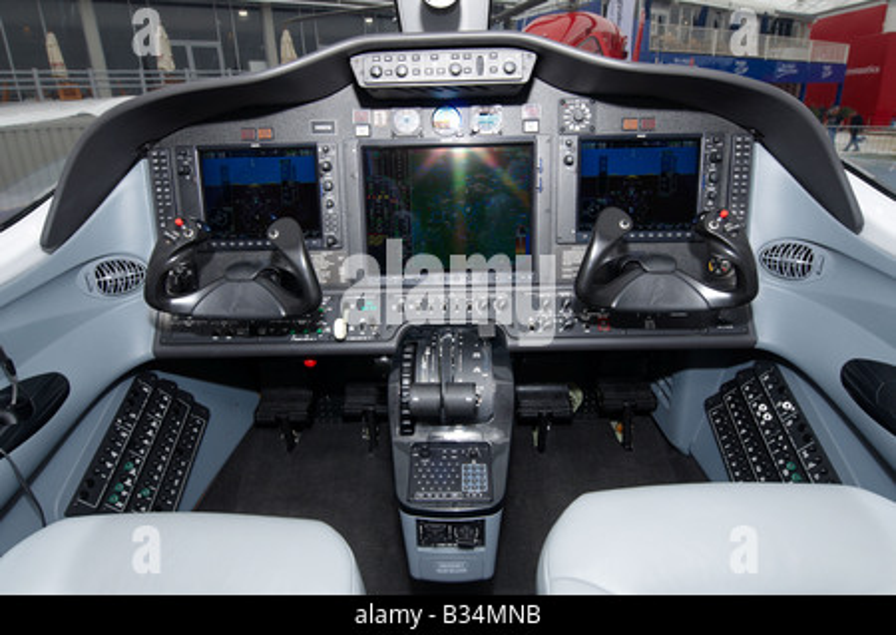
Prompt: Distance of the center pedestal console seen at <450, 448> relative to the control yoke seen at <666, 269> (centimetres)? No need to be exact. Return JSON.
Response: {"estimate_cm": 49}

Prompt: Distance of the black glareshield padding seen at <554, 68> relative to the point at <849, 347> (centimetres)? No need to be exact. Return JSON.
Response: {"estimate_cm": 69}

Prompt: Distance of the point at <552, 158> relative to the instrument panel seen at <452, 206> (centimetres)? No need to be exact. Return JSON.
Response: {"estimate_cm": 21}

